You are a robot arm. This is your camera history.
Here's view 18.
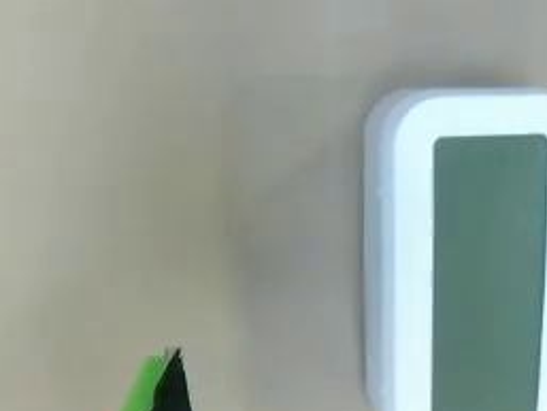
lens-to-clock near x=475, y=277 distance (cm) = 25
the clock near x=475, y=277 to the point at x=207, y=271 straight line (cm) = 10
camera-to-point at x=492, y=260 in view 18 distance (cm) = 25
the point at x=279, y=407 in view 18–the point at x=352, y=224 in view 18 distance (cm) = 8
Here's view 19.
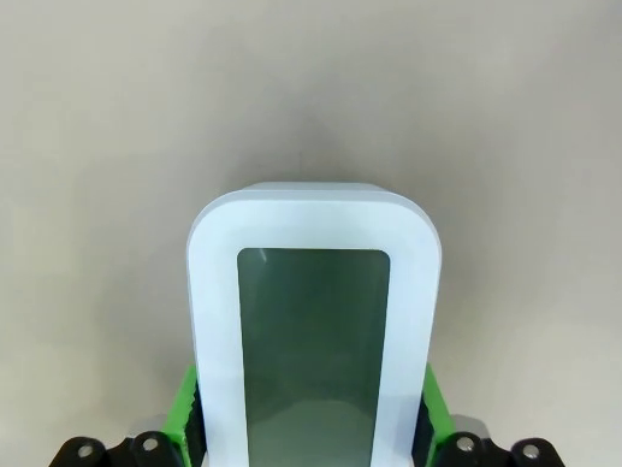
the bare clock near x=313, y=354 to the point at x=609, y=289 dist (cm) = 16
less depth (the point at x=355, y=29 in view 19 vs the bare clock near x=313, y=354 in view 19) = bare clock near x=313, y=354 in view 19
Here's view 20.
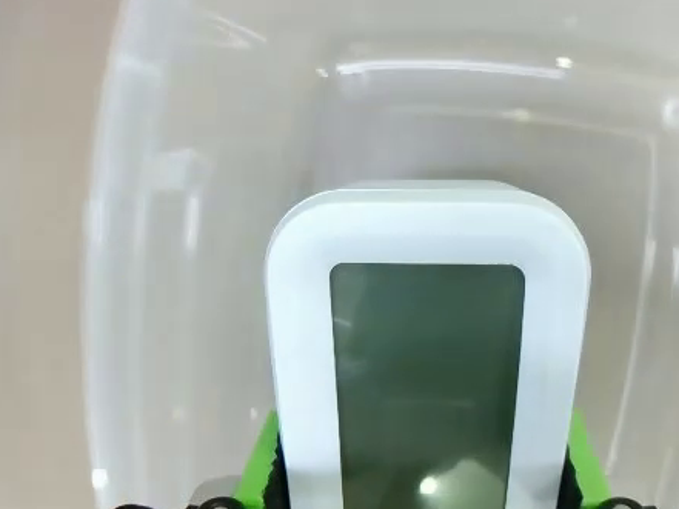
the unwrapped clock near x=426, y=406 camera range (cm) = 11
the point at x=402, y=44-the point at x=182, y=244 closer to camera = point at x=402, y=44
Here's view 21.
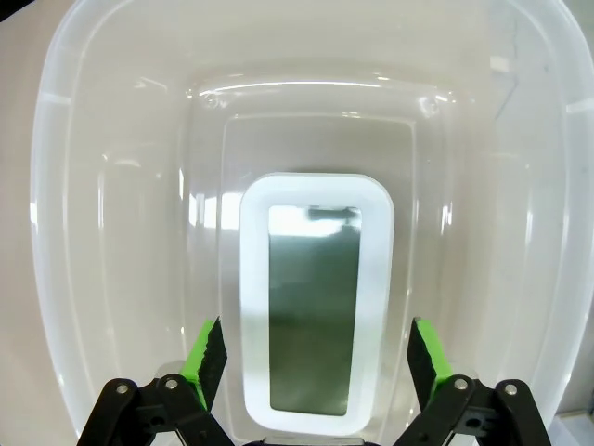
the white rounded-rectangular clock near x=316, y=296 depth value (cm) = 15
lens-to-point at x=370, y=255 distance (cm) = 14
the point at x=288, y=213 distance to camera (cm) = 15
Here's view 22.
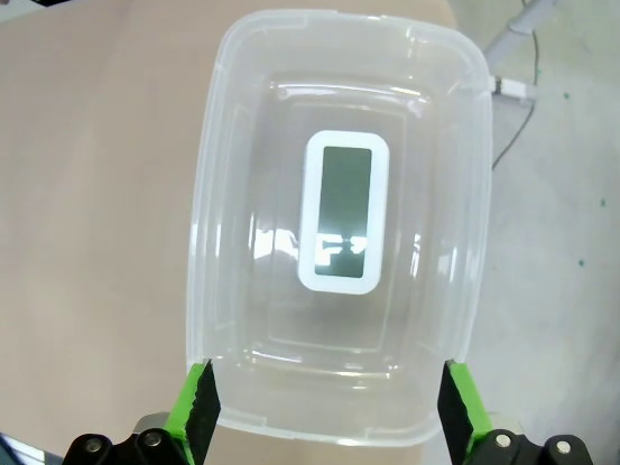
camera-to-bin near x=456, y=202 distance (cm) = 33
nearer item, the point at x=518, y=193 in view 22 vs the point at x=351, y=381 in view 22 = point at x=351, y=381 in view 22
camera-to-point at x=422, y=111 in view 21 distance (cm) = 18
